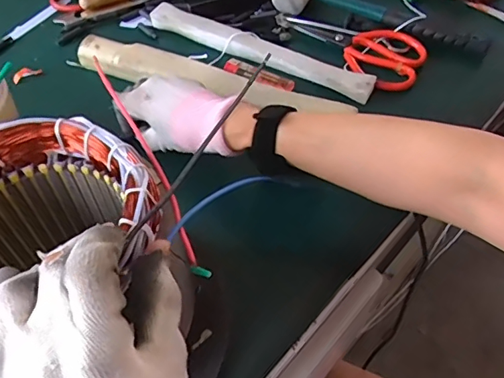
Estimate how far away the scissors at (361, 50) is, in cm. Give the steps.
Edge pixels: (278, 18), (411, 87)
Physical span parallel to the image plane ≈ 19.4 cm
Span in pixels = sqrt((411 - 278)^2 + (87 - 18)^2) = 150 px
Focal length ≈ 490 px
Distance from the camera = focal length * physical span / span in pixels = 490 * 19.4 / 150 = 63.4 cm
